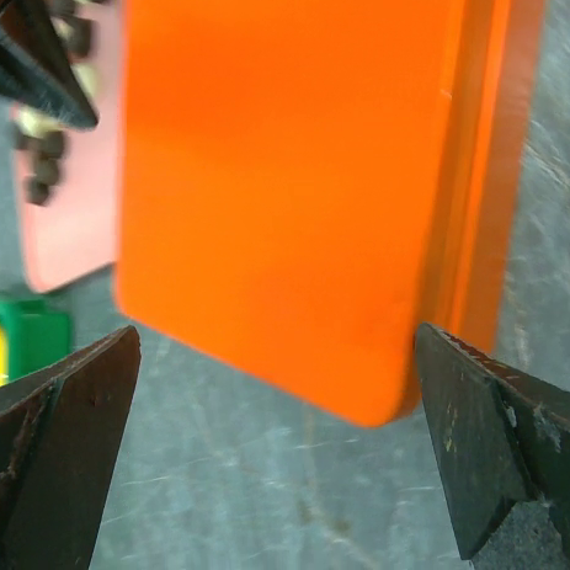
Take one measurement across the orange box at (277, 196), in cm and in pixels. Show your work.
Physical size ~ 20.1 cm
Opposite edges: (122, 192), (514, 204)
Size in pixels = sqrt((514 - 122)**2 + (204 - 192)**2) = 392 px
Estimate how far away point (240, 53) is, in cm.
20.9
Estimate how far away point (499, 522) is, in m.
0.093
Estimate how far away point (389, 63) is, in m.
0.162
